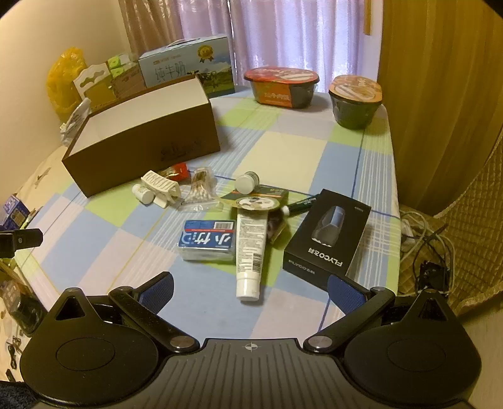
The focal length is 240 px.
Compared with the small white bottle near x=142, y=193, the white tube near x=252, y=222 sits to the right in the photo.
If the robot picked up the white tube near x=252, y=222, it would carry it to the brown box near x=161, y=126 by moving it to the left in the frame.
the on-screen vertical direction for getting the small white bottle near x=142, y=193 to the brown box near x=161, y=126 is up
